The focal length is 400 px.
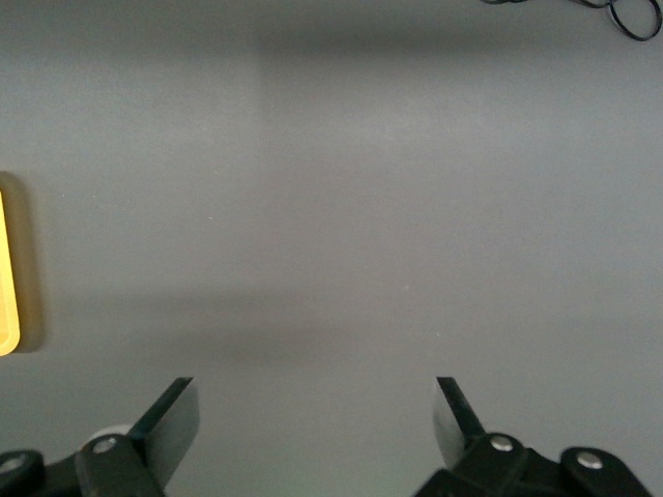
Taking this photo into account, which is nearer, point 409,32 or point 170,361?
point 409,32

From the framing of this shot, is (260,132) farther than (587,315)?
No

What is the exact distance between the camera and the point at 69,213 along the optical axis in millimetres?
555

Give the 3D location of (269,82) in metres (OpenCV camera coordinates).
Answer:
(-0.084, -0.221, 0.525)

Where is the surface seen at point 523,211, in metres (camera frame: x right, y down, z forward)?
(0.262, -0.053, 0.553)

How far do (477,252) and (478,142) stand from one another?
150mm

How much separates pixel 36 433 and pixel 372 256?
0.585m

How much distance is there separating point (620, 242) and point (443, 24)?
1.268ft

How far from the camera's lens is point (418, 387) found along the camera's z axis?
0.599m

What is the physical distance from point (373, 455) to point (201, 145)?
0.525 meters

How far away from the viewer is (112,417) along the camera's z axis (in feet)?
2.000

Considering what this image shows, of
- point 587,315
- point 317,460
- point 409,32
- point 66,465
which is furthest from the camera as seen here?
point 317,460

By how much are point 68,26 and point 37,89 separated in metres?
0.092

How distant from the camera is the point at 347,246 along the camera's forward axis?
1.846 ft

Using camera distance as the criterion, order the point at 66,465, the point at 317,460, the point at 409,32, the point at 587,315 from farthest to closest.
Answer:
the point at 317,460 → the point at 587,315 → the point at 409,32 → the point at 66,465

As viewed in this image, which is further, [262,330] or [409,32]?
[262,330]

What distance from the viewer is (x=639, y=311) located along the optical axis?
1.894ft

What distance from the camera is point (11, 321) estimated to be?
0.559m

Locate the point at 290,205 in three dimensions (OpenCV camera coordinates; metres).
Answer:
(-0.060, -0.061, 0.552)

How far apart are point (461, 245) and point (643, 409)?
386 millimetres

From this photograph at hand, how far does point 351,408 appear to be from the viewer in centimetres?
60.6

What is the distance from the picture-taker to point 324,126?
53.4cm

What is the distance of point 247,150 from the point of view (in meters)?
0.540
